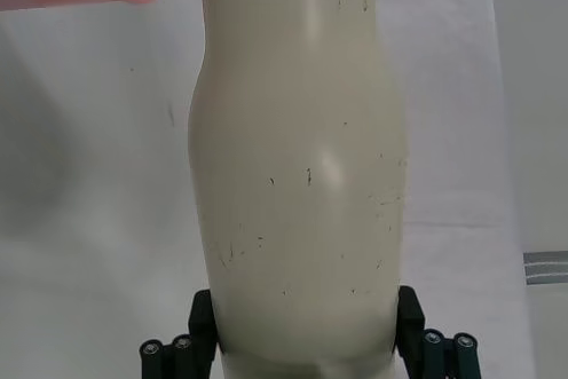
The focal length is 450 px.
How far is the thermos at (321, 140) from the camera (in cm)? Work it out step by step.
Physical size ≈ 6.3 cm
Edges: (189, 145), (406, 137)
Size in pixels = √((406 − 189)² + (145 − 137)²) = 217 px
Distance from the camera = focal length × physical size / size in pixels = 450 × 6.3 / 217 = 13.1 cm
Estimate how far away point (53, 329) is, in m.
0.198
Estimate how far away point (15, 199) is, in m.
0.186
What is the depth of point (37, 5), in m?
0.134
